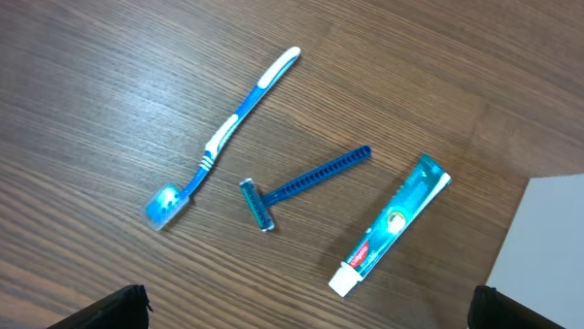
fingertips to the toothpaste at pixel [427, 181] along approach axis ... 19.4 cm
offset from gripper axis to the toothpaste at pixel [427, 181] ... 10.4 cm to the right, then 5.5 cm down
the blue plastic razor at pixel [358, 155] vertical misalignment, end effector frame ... 3.2 cm down
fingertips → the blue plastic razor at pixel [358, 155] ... 20.3 cm
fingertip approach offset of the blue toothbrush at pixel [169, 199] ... 15.7 cm
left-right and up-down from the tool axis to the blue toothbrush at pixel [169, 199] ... 10.9 cm to the left, then 5.3 cm down
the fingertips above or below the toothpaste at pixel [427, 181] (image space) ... below
